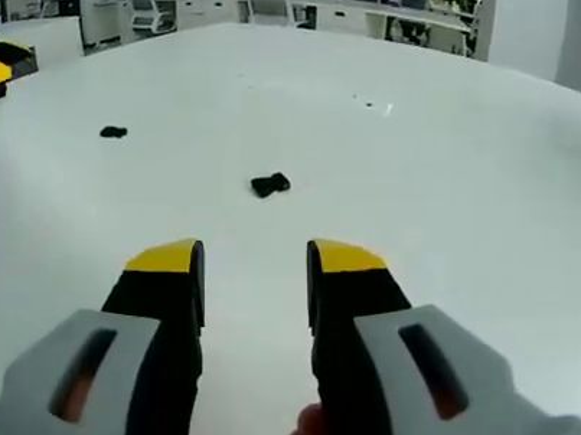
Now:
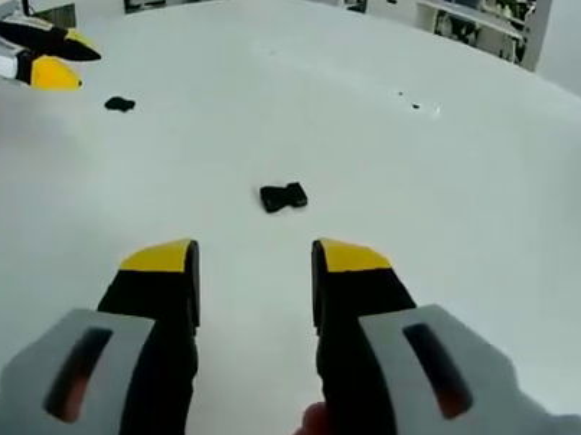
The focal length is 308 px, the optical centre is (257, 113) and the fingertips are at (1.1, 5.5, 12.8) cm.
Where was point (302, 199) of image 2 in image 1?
[286, 184]
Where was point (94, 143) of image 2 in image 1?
[91, 165]
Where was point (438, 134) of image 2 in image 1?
[399, 127]
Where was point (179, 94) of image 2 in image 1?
[163, 119]
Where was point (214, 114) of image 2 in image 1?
[198, 132]
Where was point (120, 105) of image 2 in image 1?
[114, 133]
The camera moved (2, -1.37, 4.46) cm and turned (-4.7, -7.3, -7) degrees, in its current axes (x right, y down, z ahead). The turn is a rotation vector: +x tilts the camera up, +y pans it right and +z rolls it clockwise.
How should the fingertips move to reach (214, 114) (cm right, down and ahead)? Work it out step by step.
Match in image 1: (198, 132)
Lens distortion: small
With the camera's turn undone = (198, 132) rotated by (4.7, 7.3, 7) degrees = (238, 102)
Parallax in x = 238 − 214 = 24 px
Pixels from centre = 238 − 257 = -19 px
Depth = (focal length × move right − pixels from centre × move ahead) ÷ parallax = (308 × 2 − (-19) × 4.46) ÷ 24 = (616 − (-84.74)) ÷ 24 = 700.74 ÷ 24 = 29.2 cm
Right of the camera = (x − centre x) × depth ÷ focal length = (214 − 257) × 29.2 ÷ 308 = -4.1 cm
Down from the camera = (y − centre y) × depth ÷ focal length = (114 − 113) × 29.2 ÷ 308 = 0.1 cm
From the fingertips = (right, down, depth) − fingertips = (-4.1, 0.1, 29.2) − (1.1, 5.5, 12.8) = (-5.2, -5.4, 16.4) cm
Between the fingers? no
